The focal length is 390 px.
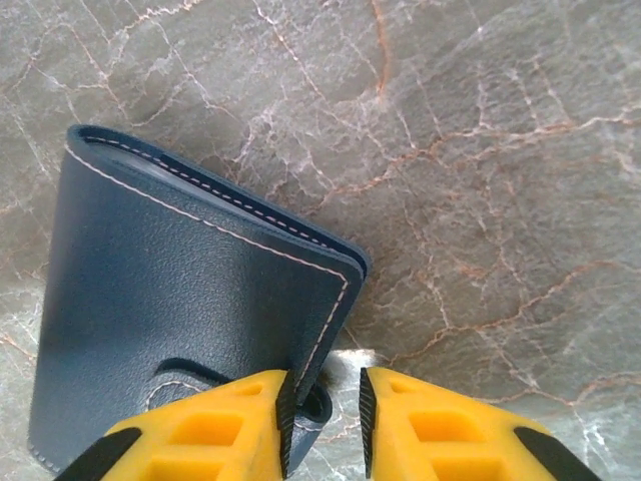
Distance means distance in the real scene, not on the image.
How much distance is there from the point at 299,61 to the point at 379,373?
0.226 ft

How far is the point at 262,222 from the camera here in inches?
3.24

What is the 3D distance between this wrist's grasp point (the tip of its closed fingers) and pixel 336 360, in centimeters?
1.0

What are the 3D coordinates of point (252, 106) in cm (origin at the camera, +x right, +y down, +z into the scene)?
(-1.6, -3.0, 8.9)

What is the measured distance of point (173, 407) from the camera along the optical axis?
6.9 cm

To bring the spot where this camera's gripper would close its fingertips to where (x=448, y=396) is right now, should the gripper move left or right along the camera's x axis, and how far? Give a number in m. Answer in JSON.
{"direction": "right", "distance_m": 0.023}

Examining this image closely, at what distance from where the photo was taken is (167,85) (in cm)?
9.4

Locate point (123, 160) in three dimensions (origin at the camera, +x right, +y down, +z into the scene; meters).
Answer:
(-0.044, -0.017, 0.085)

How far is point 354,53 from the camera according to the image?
0.260 feet

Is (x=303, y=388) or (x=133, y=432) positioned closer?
(x=133, y=432)

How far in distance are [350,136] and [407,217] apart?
0.071 ft

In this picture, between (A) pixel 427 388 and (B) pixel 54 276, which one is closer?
(A) pixel 427 388

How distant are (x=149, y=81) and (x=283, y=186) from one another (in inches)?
1.67

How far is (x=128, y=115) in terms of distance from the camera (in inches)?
3.94

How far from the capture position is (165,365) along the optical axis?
0.094 meters

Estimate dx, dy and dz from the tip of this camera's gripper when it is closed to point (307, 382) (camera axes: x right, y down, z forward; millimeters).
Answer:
(-4, -1, -2)

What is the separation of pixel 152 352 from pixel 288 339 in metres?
0.035

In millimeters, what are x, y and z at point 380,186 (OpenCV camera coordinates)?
(12, -11, 86)

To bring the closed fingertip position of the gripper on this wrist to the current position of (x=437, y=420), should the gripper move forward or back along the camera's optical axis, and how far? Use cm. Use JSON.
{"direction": "back", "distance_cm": 2.4}

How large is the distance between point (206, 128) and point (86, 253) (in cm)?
4.0

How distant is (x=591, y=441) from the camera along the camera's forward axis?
0.289 ft

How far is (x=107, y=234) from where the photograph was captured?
8.7 cm

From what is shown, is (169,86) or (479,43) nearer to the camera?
(479,43)

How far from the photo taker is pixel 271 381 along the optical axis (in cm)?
8.0

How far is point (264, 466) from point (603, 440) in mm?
77
